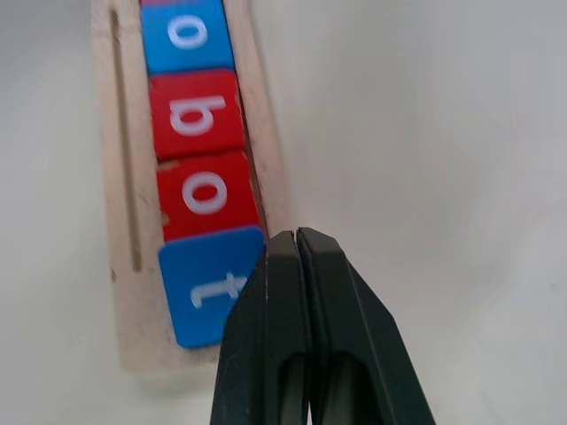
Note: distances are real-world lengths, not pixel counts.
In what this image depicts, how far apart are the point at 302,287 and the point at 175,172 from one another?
0.058 m

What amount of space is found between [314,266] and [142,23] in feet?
0.344

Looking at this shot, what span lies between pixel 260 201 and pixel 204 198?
0.066 feet

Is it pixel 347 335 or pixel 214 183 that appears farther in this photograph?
pixel 214 183

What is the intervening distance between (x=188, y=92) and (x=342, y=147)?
0.056 metres

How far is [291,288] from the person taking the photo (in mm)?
68

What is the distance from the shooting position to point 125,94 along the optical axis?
4.64 inches

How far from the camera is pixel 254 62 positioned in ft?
0.418

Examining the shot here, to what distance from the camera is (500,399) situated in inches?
4.27

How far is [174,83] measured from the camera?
0.373 feet

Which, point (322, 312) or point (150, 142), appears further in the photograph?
point (150, 142)

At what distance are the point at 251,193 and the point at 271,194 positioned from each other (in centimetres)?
1.3

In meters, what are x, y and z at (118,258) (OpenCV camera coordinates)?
(-0.048, 0.014, 0.104)

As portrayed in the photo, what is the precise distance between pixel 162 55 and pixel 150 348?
0.304 feet

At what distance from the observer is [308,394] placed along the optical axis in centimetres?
6.1

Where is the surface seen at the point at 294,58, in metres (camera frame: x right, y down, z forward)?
(0.006, -0.058, 0.133)

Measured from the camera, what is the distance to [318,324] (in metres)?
0.062

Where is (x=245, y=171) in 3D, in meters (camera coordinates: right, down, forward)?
(-0.010, -0.012, 0.108)

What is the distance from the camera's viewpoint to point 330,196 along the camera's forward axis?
0.121 metres

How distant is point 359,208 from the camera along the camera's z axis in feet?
0.396
